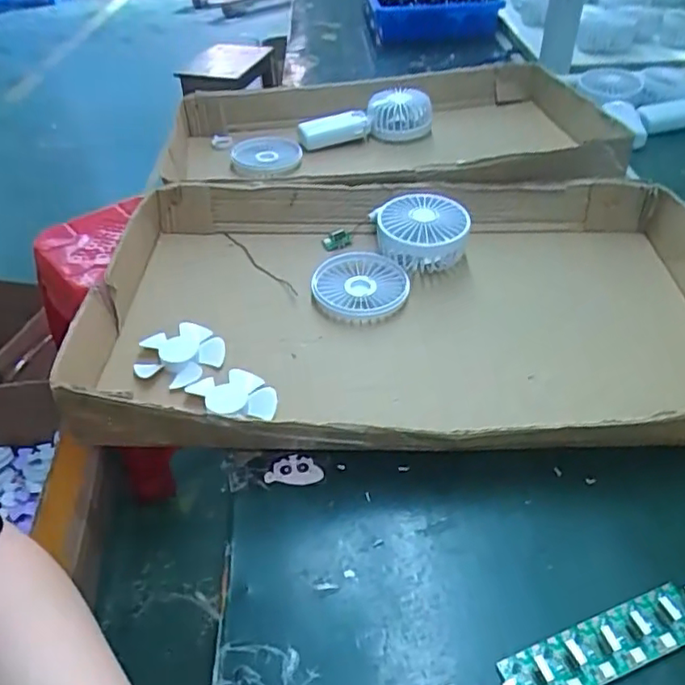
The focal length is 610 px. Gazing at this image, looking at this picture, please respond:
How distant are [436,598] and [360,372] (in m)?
0.316

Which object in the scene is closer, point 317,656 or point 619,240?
point 317,656

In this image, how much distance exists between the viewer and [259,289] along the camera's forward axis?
1.907 feet

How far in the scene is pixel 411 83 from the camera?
860 mm

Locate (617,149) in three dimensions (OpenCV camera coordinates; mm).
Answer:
(306, -214, 680)

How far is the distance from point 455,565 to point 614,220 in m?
0.415

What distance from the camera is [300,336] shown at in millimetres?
566

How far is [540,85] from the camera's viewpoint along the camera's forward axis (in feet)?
2.799

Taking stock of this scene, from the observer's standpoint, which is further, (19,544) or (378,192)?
(378,192)

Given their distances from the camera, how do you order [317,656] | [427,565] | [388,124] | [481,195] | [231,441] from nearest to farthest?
[317,656] < [427,565] < [231,441] < [481,195] < [388,124]

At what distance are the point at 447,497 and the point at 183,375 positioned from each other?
0.224m

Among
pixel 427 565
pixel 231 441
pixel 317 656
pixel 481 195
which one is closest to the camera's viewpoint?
pixel 317 656

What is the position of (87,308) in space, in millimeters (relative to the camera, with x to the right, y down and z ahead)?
(-200, -27, 480)

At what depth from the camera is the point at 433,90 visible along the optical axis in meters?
0.854

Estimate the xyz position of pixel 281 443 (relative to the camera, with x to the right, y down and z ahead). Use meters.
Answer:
(-0.043, 0.071, 0.430)

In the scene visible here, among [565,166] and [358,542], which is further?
[565,166]

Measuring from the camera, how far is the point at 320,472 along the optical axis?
430mm

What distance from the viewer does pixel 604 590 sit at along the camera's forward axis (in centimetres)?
35.6

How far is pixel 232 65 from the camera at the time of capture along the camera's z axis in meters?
1.862

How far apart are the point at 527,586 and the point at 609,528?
0.070 metres

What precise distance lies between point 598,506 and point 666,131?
0.632m

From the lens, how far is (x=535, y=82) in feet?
2.816

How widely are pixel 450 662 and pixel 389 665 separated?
0.109 ft
